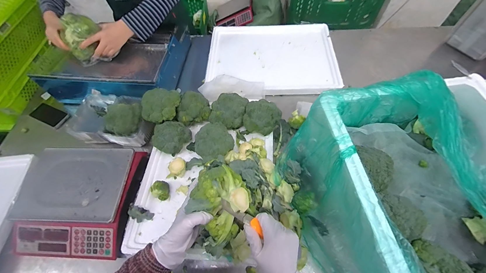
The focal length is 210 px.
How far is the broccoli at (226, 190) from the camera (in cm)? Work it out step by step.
Opposite edges: (242, 179), (205, 228)
True size across the view ≈ 11.7 cm
Size in the image = √((242 - 205)² + (228 - 179)²) = 61 px
Distance = focal length × true size / size in the image = 210 × 11.7 / 61 = 40.3 cm
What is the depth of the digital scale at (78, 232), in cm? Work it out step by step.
Opposite edges: (14, 252), (146, 153)
True size across the view ≈ 47.5 cm
Size in the image = √((146 - 14)² + (252 - 153)²) = 165 px
Distance = focal length × true size / size in the image = 210 × 47.5 / 165 = 60.5 cm
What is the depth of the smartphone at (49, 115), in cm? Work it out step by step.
Opposite edges: (35, 108), (64, 122)
True size across the view ≈ 12.5 cm
Size in the image = √((64 - 35)² + (122 - 108)²) = 32 px
Distance = focal length × true size / size in the image = 210 × 12.5 / 32 = 82.0 cm
